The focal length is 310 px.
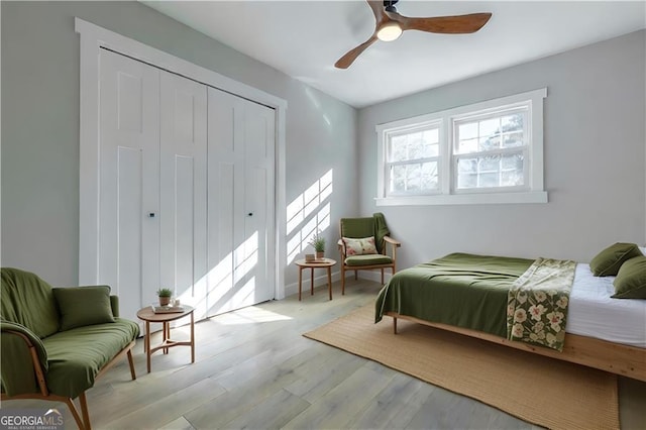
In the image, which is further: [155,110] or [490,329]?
[155,110]

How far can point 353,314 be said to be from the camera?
10.1 ft

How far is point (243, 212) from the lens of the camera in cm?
326

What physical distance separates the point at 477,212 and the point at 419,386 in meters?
2.53

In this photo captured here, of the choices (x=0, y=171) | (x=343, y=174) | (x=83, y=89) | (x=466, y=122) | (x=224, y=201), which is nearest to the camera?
(x=0, y=171)

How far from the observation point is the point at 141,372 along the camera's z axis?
1978 millimetres

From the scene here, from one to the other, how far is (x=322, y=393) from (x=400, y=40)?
3.00 meters

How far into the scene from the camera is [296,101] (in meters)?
3.83

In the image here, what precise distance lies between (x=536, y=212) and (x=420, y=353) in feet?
7.27

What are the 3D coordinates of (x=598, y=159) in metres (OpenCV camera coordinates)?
(2.68, -0.54, 3.02)

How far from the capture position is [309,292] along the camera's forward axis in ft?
12.8

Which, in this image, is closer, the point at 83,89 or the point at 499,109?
the point at 83,89

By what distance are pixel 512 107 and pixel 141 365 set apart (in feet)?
14.1

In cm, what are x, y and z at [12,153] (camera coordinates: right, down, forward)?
(-188, -37, 188)

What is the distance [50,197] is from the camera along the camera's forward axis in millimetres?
2037

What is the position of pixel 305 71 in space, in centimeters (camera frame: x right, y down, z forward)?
(-20, -167, 360)

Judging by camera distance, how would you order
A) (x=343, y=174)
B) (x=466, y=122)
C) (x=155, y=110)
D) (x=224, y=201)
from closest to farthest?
1. (x=155, y=110)
2. (x=224, y=201)
3. (x=466, y=122)
4. (x=343, y=174)

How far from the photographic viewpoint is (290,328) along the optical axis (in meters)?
2.74

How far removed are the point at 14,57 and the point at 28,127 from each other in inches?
16.7

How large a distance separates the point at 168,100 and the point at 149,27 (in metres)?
0.56

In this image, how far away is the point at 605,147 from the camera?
298cm

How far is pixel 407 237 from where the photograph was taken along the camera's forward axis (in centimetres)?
432

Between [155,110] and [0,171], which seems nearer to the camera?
[0,171]
